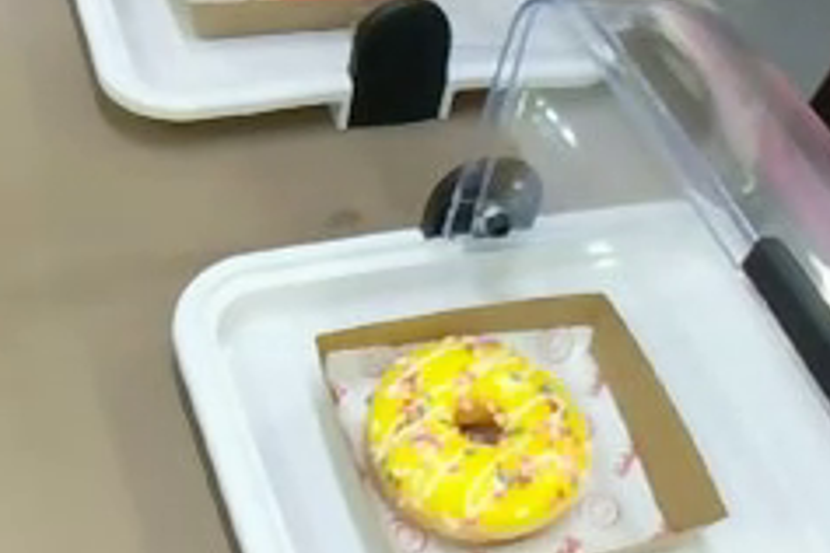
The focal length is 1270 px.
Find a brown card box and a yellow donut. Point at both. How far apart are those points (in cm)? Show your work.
Brown card box: pixel (691, 502), depth ≈ 52.1 cm
Yellow donut: pixel (481, 449), depth ≈ 51.0 cm
Offset in the image plane ≈ 9.1 cm
Depth offset = 52.1 - 51.0 = 1.1 cm
Distance = sqrt(offset in the image plane^2 + depth offset^2) = sqrt(9.1^2 + 1.1^2) = 9.2 cm
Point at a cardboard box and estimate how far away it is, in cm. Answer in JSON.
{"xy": [215, 19], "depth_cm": 67.1}
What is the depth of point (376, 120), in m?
0.663
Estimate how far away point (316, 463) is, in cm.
52.1
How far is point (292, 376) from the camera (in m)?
0.542
